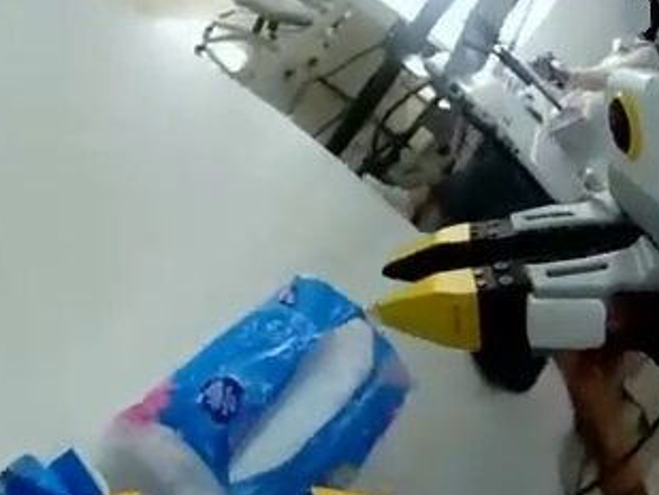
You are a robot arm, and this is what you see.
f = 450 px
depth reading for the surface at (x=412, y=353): 32.7 cm
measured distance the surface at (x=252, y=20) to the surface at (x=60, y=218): 244.0 cm
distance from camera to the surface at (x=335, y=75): 249.2 cm
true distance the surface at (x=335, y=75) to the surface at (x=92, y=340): 252.2 cm
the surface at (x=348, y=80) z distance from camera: 246.1 cm
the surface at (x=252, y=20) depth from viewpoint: 230.6 cm
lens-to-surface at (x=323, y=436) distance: 18.1 cm
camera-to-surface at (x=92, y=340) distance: 20.1 cm
